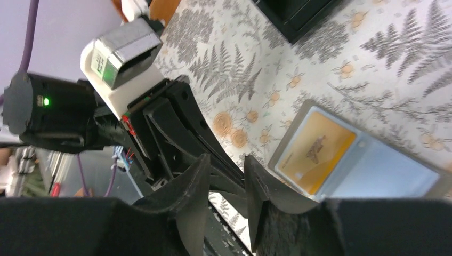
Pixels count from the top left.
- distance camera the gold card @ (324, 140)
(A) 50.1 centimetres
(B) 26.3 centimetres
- (B) 26.3 centimetres
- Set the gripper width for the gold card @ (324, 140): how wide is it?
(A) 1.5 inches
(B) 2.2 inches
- (B) 2.2 inches
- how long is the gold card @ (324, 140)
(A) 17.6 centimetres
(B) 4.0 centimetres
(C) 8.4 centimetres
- (C) 8.4 centimetres
